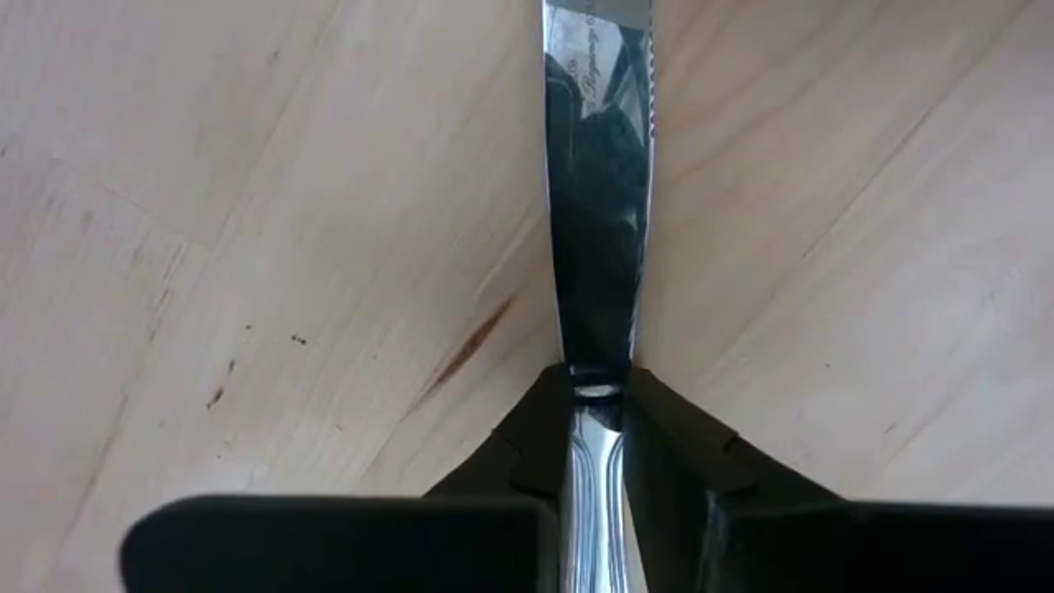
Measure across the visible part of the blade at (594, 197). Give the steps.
Actual size ~ 1.6 cm
Opposite edges: (549, 198), (649, 196)
Size in the image = sqrt((649 - 549)**2 + (198 - 196)**2) = 100 px
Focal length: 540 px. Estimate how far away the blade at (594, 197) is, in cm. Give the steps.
Depth = focal length * actual size / size in the image = 540 * 1.6 / 100 = 8.6 cm
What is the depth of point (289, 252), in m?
0.094
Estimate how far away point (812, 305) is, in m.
0.096
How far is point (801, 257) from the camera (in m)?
0.093
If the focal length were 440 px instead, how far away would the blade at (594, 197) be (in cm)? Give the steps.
Depth = focal length * actual size / size in the image = 440 * 1.6 / 100 = 7.0 cm
